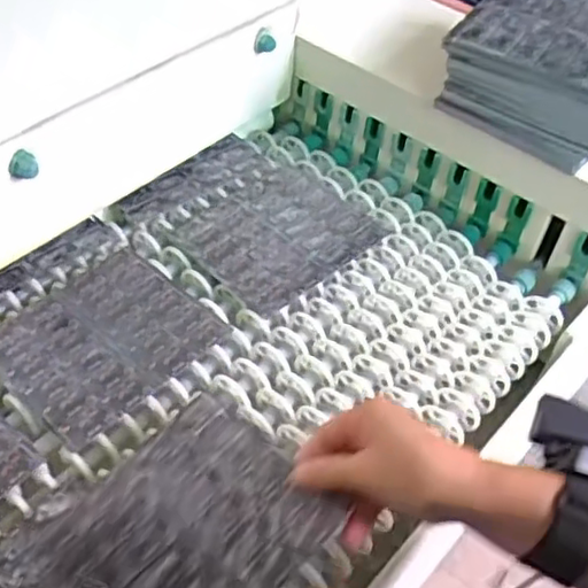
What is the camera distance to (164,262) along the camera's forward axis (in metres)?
0.707

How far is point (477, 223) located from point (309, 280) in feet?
0.671

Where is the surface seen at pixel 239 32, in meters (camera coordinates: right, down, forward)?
(-0.058, -0.277, 0.779)

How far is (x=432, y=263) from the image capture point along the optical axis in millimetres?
733

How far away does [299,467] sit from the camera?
0.505m

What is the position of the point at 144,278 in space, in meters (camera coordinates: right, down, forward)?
(-0.138, -0.014, 0.679)

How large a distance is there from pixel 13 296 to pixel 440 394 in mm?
384

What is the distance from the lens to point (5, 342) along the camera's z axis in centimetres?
61.2

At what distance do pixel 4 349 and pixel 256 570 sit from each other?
280mm

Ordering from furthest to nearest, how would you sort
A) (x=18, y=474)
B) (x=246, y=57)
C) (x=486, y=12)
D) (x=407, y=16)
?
(x=407, y=16)
(x=246, y=57)
(x=486, y=12)
(x=18, y=474)

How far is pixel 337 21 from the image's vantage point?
37.34 inches

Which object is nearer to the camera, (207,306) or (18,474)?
(18,474)

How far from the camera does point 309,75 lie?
2.717ft

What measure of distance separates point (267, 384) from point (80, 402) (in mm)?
150

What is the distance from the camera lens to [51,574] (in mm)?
487

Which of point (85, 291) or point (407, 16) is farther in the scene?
point (407, 16)

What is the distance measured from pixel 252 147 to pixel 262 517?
45.4cm

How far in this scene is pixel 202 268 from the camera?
2.275ft

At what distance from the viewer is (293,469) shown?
0.511 m

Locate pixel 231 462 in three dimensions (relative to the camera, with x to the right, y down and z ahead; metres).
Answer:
(-0.044, 0.117, 0.519)

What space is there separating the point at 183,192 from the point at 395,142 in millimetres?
236

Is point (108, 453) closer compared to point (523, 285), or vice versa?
point (108, 453)

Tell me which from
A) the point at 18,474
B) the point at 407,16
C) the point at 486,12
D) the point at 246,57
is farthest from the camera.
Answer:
the point at 407,16
